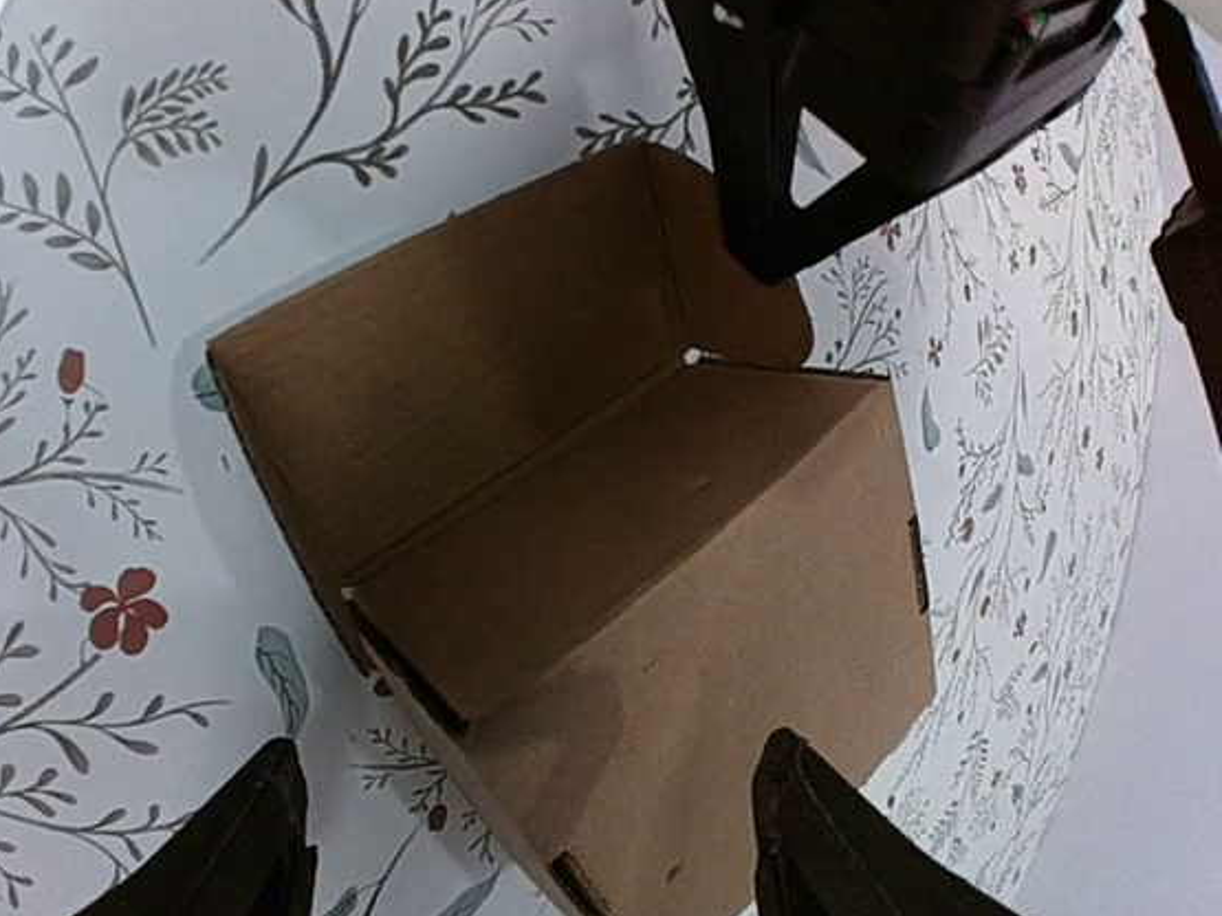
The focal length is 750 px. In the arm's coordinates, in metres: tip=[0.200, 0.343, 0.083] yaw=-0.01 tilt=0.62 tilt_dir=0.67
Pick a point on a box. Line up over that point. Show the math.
Box: pixel (617, 553)
Spot straight below the gripper: (494, 745)
Offset right in the image ≈ 0.029 m
Offset up in the image ≈ 0.023 m
Image right, in the arm's axes = (cos(yaw), sin(yaw)) = (cos(-0.01), sin(-0.01)) = (1.000, -0.010)
Image up, in the arm's axes = (-sin(yaw), cos(yaw)) = (0.010, 1.000)
Move = offset right × image right + offset up × image up = 0.029 × (1.000, -0.010) + 0.023 × (0.010, 1.000) = (0.029, 0.023) m
Target = tip + move = (0.200, 0.343) + (0.029, 0.023) = (0.229, 0.366) m
Distance to move = √(0.029² + 0.023²) = 0.037 m
Lined up already (within 0.02 m)? 0.037 ≥ 0.02, so no
